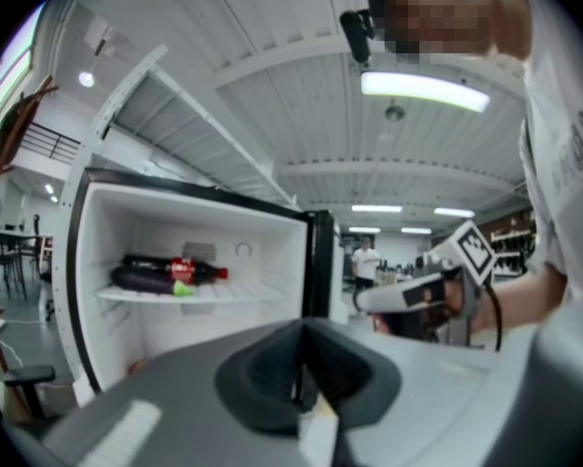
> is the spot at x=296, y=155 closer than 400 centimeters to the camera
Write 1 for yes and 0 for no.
1
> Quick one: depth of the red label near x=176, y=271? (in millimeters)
279
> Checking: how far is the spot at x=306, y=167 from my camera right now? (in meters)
2.70
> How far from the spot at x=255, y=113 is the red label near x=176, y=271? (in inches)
85
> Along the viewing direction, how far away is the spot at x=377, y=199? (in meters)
3.79
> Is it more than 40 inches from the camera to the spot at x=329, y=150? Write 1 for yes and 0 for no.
1
